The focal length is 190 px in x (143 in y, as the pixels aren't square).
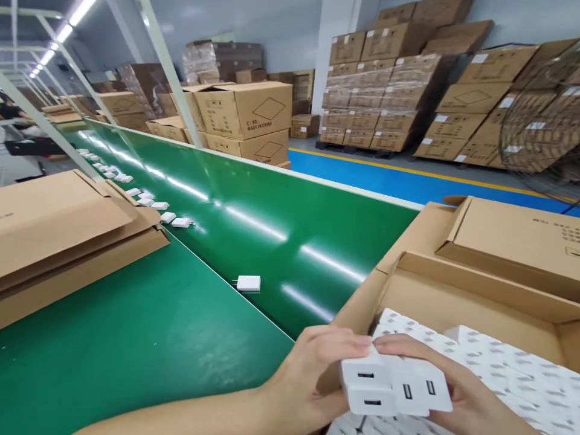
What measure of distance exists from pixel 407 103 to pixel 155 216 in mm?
2569

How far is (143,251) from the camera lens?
39.7 centimetres

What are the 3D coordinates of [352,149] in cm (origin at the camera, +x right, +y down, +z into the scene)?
(79.0, -117.7, 265.6)

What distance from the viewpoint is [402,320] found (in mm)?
316

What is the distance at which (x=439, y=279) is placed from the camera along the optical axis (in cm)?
41.8

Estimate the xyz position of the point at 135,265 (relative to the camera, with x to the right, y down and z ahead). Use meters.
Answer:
(-0.346, 0.143, 0.387)

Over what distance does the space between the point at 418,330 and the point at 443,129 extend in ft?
8.451

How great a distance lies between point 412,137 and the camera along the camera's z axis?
2207mm

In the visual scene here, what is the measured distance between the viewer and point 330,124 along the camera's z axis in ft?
8.573

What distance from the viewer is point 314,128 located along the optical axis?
3244mm

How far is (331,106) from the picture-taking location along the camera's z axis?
2.537 meters

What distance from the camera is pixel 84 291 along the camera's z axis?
1.097 feet

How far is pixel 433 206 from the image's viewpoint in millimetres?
632

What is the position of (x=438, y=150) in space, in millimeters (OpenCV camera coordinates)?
(1513, -913, 2214)
